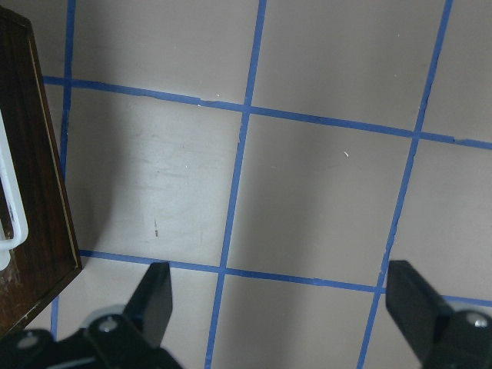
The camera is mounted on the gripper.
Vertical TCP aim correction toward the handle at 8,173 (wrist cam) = up
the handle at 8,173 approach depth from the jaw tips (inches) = 6.6
